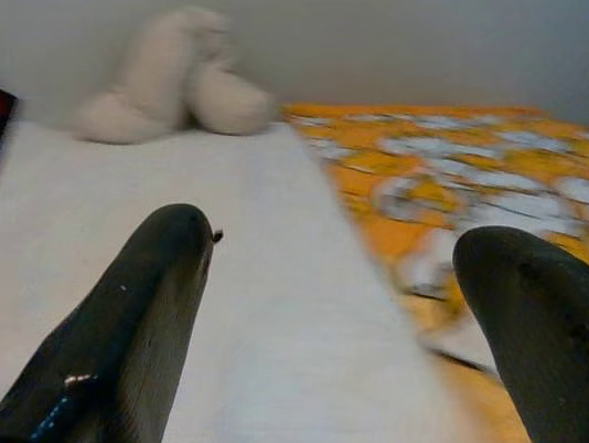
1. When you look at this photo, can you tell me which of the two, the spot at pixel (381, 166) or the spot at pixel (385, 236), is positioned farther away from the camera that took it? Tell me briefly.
My answer is the spot at pixel (381, 166).
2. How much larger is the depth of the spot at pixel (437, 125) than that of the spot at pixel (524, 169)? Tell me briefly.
0.304 metres more distance.
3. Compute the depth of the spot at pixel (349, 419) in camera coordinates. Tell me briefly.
Somewhere near 0.332 metres.
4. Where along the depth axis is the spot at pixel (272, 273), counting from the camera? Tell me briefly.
I'd say 0.516 metres.
